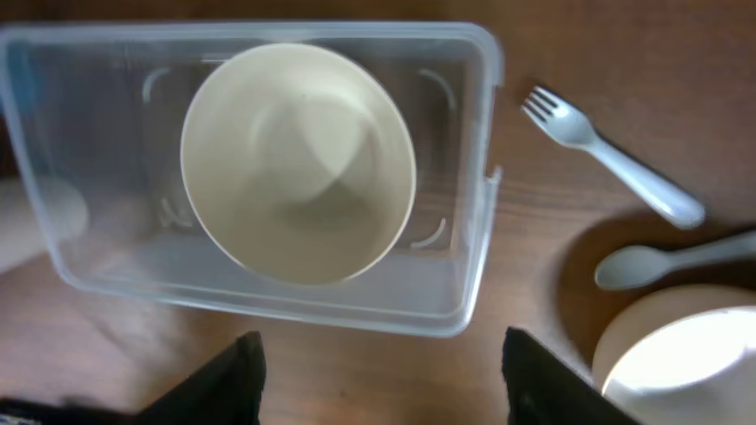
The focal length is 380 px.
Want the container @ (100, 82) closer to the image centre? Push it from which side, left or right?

Left.

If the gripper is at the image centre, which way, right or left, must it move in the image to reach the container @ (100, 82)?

Left.

